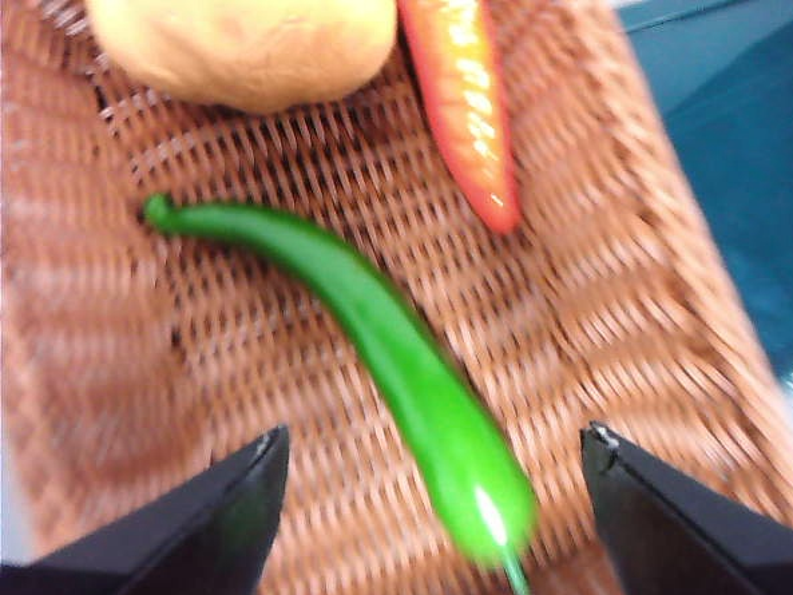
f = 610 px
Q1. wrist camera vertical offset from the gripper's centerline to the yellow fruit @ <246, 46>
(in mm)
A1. Approximately 85 millimeters up.

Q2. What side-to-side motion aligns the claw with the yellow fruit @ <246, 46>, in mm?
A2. I'd say 56 millimeters left.

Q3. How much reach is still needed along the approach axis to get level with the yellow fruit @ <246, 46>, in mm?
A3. Estimated 81 millimeters.

